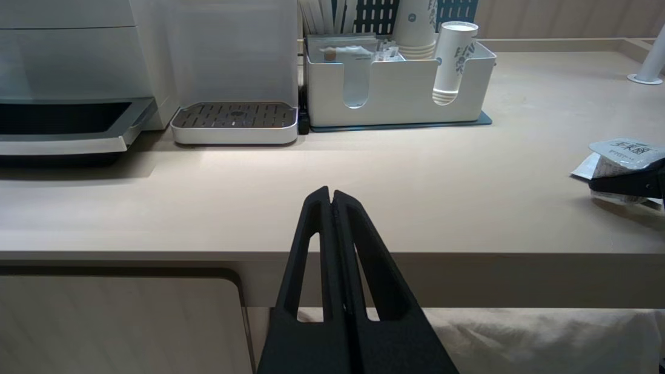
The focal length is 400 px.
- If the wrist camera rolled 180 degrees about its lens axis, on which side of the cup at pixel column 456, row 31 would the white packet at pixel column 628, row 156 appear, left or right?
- left
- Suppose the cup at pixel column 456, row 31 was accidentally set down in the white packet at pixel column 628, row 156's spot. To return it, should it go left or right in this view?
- left
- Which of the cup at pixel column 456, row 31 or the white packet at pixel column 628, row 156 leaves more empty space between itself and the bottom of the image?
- the cup
